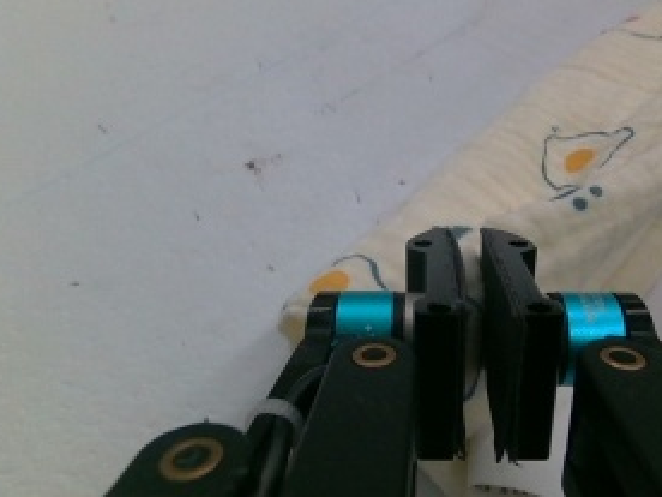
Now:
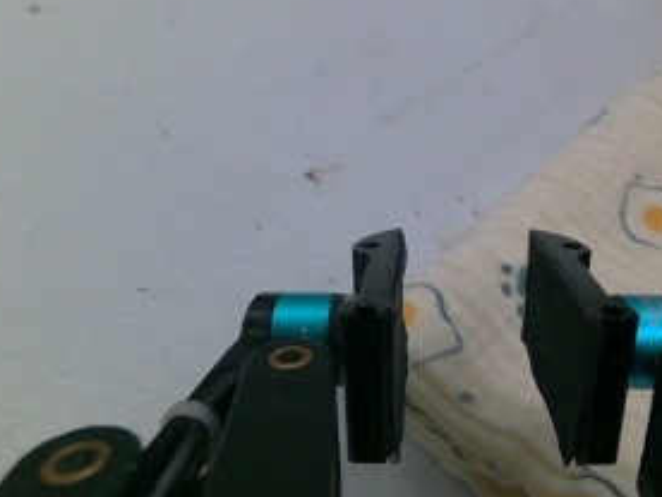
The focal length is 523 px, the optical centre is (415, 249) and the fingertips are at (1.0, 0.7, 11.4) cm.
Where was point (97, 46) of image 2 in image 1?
[33, 46]
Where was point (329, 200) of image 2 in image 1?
[270, 189]
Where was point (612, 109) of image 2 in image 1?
[539, 81]
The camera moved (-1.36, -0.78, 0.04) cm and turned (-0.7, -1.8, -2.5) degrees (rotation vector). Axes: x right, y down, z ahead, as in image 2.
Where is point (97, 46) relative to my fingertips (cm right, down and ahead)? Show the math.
In image 1: (33, 46)
Lens distortion: small
Corrected for the turn = (33, 46) rotated by (0.7, 1.8, 2.5) degrees = (65, 27)
Disparity in x = 65 - 97 = -32 px
Pixels from centre = 65 - 415 = -350 px
Depth = (focal length * move right - pixels from centre * move ahead) / disparity = (523 * (-1.36) - (-350) * 0.04) / (-32) = (-711.28 - (-14)) / (-32) = -697.28 / (-32) = 21.8 cm
Right of the camera ≈ -13.4 cm
Down from the camera ≈ -8.6 cm
Offset = (right, down, depth) - fingertips = (-13.4, -8.6, 21.8) - (1.0, 0.7, 11.4) = (-14.4, -9.3, 10.4) cm
Between the fingers? no
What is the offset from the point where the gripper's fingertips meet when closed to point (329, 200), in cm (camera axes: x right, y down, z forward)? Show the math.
In image 1: (270, 189)
Lens distortion: small
Corrected for the turn = (270, 189) rotated by (0.7, 1.8, 2.5) degrees = (290, 177)
Disparity in x = 290 - 329 = -39 px
Pixels from centre = 290 - 415 = -125 px
Depth = (focal length * move right - pixels from centre * move ahead) / disparity = (523 * (-1.36) - (-125) * 0.04) / (-39) = (-711.28 - (-5)) / (-39) = -706.28 / (-39) = 18.1 cm
Right of the camera = (x - centre x) * depth / focal length = (329 - 415) * 18.1 / 523 = -3.0 cm
Down from the camera = (y - centre y) * depth / focal length = (200 - 249) * 18.1 / 523 = -1.7 cm
Offset = (right, down, depth) - fingertips = (-3.0, -1.7, 18.1) - (1.0, 0.7, 11.4) = (-4.0, -2.4, 6.7) cm
Between the fingers? no
